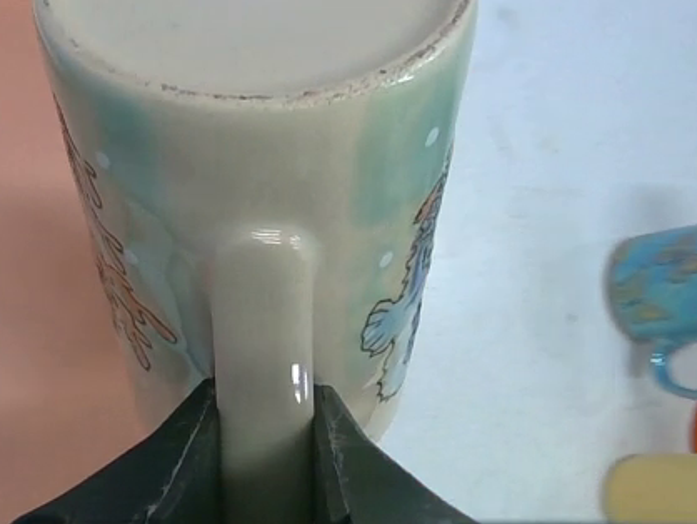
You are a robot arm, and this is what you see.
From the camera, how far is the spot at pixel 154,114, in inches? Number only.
3.8
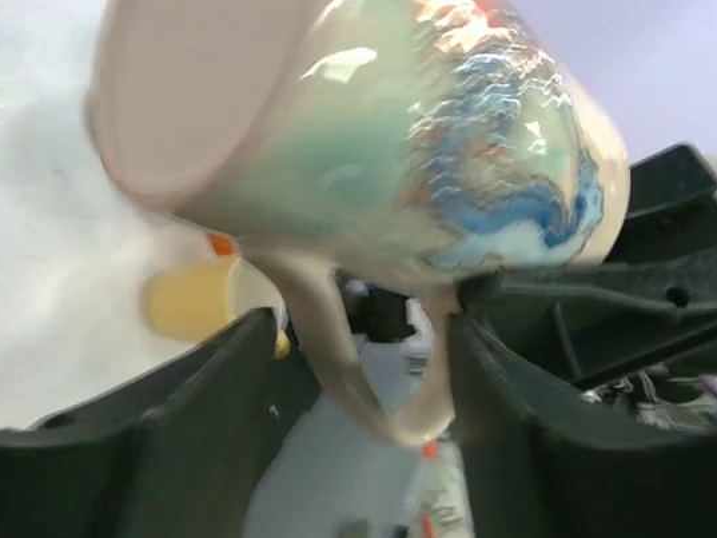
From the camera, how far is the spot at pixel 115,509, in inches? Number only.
2.5
